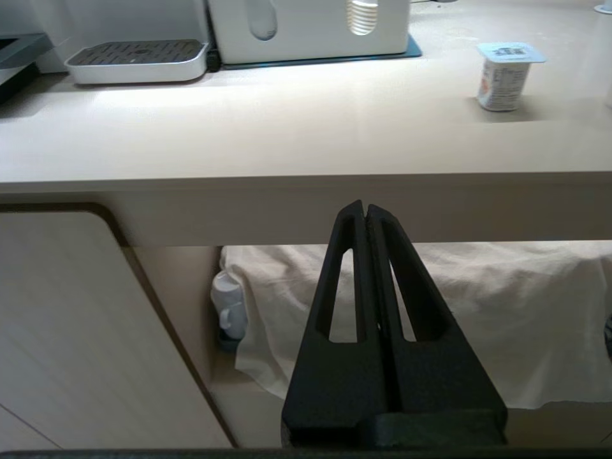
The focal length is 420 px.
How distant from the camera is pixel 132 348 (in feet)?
2.102

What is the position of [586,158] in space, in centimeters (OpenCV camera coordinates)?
(27.9, -7.1, 39.5)

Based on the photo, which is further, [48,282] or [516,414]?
[516,414]

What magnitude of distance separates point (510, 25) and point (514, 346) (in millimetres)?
557

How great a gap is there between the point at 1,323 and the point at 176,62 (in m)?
0.446

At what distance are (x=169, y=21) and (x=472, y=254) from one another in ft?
2.017

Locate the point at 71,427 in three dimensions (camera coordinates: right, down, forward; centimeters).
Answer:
(-49.1, 41.6, 88.7)

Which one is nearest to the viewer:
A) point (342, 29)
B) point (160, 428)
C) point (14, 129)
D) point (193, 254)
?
point (14, 129)

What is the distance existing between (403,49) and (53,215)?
0.507 metres

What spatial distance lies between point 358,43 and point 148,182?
0.367 m

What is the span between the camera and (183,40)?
2.088 ft

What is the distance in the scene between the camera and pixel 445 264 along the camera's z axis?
2.355 ft

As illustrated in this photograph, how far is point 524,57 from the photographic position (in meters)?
0.440

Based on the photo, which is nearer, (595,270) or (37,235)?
(37,235)

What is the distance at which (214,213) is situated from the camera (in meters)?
0.449

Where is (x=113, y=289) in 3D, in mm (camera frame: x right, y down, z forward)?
(-244, 76, 540)

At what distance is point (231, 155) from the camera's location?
442 millimetres

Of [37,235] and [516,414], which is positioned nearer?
[37,235]

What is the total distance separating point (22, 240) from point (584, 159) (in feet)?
1.994

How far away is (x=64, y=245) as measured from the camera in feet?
1.595

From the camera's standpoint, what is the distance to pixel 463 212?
0.424 metres

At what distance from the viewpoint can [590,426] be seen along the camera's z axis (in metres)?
0.813

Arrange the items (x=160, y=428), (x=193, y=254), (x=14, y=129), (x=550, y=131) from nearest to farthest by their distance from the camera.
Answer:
(x=550, y=131) → (x=14, y=129) → (x=193, y=254) → (x=160, y=428)
